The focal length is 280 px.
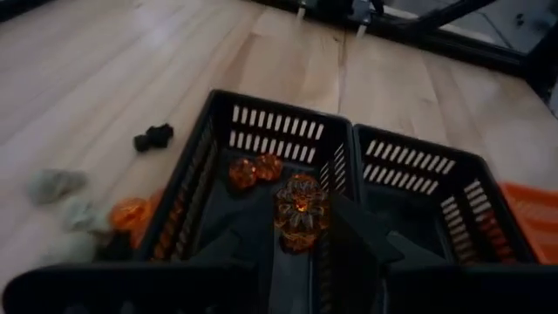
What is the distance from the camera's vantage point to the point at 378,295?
2.54 inches

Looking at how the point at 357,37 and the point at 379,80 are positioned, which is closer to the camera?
the point at 379,80

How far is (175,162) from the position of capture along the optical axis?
0.234 meters

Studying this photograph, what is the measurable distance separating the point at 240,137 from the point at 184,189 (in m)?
0.089

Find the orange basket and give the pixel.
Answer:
(527, 214)

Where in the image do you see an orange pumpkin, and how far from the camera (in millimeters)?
(301, 212), 106 millimeters

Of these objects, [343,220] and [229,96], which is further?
[229,96]

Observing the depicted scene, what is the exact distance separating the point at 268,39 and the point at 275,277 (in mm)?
340

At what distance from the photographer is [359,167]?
191mm

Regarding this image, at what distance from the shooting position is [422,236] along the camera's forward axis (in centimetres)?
23.0

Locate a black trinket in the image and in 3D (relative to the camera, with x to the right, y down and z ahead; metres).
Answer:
(154, 137), at (-0.106, -0.019, 0.237)

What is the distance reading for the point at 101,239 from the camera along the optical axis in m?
0.175

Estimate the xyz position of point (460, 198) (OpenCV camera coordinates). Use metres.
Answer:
(0.148, 0.032, 0.231)

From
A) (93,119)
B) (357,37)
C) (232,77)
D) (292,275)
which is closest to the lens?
(292,275)

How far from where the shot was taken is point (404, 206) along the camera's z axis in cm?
24.6

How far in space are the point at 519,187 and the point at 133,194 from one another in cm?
28.6

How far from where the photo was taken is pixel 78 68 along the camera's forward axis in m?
0.289

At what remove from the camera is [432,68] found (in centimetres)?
45.4

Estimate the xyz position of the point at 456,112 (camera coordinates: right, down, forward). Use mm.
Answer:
(235, -62, 375)

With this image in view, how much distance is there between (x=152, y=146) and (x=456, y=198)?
0.261m
